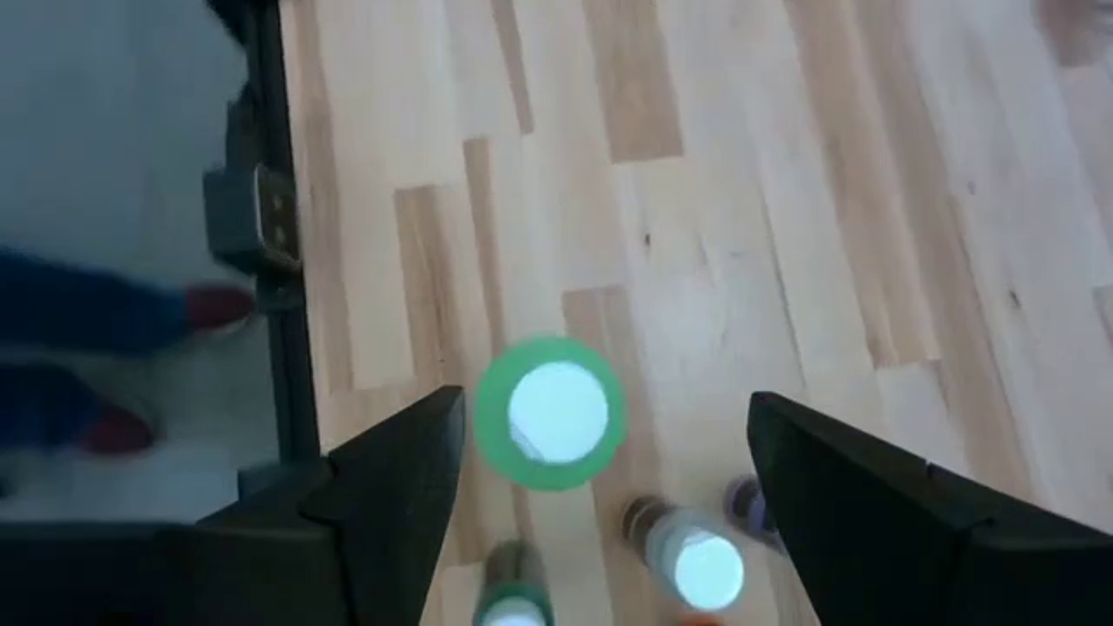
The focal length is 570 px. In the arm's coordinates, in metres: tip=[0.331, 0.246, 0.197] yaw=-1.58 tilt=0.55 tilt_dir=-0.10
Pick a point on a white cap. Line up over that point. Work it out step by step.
White cap: pixel (559, 399)
Going straight down, the gripper lands at: (587, 415)
Error right in the picture ≈ -0.007 m
Error up in the picture ≈ 0.004 m
Picture right, in the arm's axes = (cos(yaw), sin(yaw)) = (cos(-1.58), sin(-1.58)) = (-0.009, -1.000)
Picture up, in the arm's axes = (-sin(yaw), cos(yaw)) = (1.000, -0.009)
Move = error right * picture right + error up * picture up = -0.007 * (-0.009, -1.000) + 0.004 * (1.000, -0.009) = (0.004, 0.007) m
Goal = tip + move = (0.331, 0.246) + (0.004, 0.007) = (0.335, 0.253) m
Distance to move = sqrt(0.004^2 + 0.007^2) = 0.008 m
Lined up already (within 0.02 m)? 0.008 < 0.02, so yes
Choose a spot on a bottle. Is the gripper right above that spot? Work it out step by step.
Bottle: pixel (682, 546)
Going straight down, the gripper lands at: (587, 415)
Error right in the picture ≈ 0.043 m
Error up in the picture ≈ -0.049 m
Picture right, in the arm's axes = (cos(yaw), sin(yaw)) = (cos(-1.58), sin(-1.58)) = (-0.009, -1.000)
Picture up, in the arm's axes = (-sin(yaw), cos(yaw)) = (1.000, -0.009)
Move = error right * picture right + error up * picture up = 0.043 * (-0.009, -1.000) + (-0.049) * (1.000, -0.009) = (-0.049, -0.043) m
Goal = tip + move = (0.331, 0.246) + (-0.049, -0.043) = (0.282, 0.203) m
Distance to move = sqrt((-0.049)^2 + (-0.043)^2) = 0.065 m
Lined up (within 0.02 m)? 0.065 >= 0.02, so no
